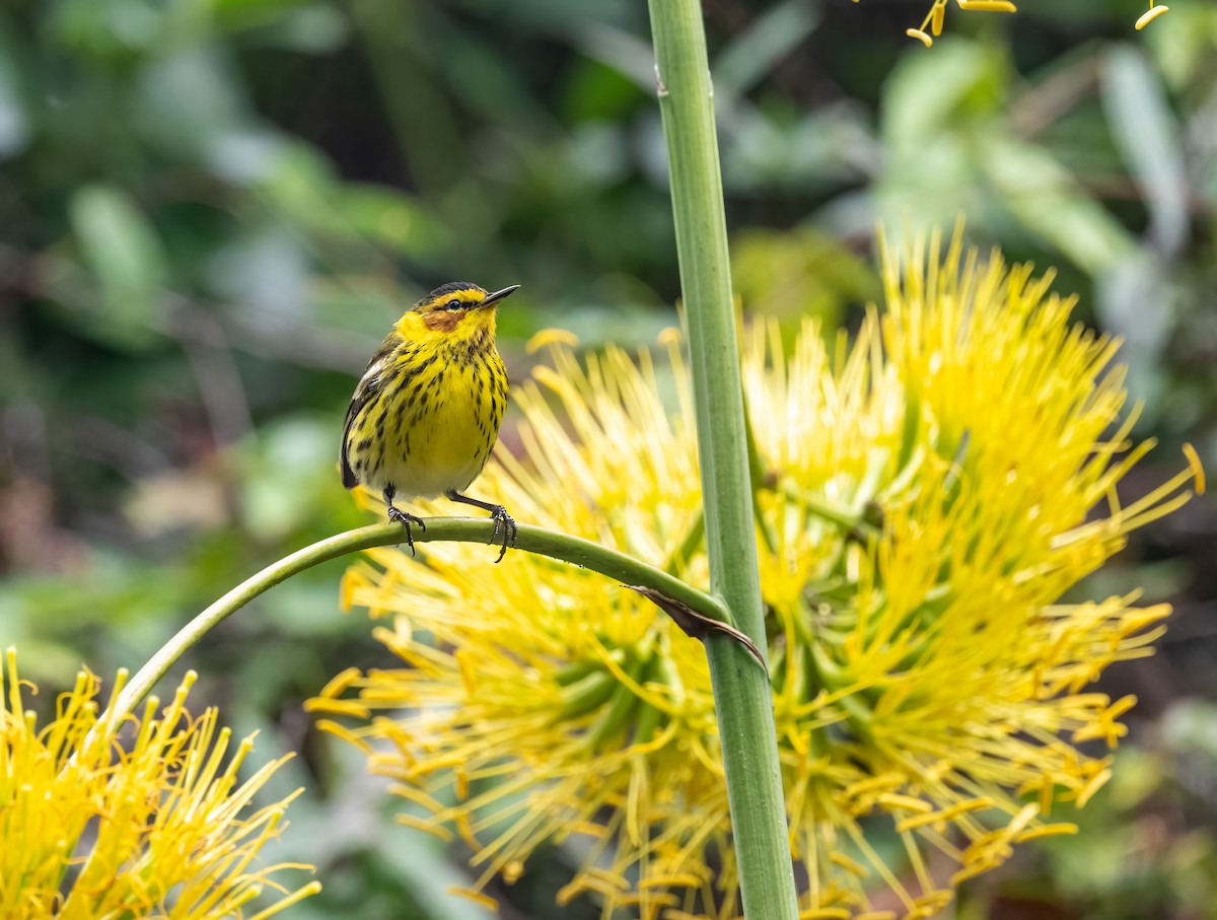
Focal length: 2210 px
the yellow warbler bird - width ... 5.2 cm
the green leaf located at (x=1148, y=142) distance from the yellow warbler bird located at (x=430, y=406) ... 51.3 cm
nearer of the yellow warbler bird and the green leaf located at (x=1148, y=142) ... the yellow warbler bird
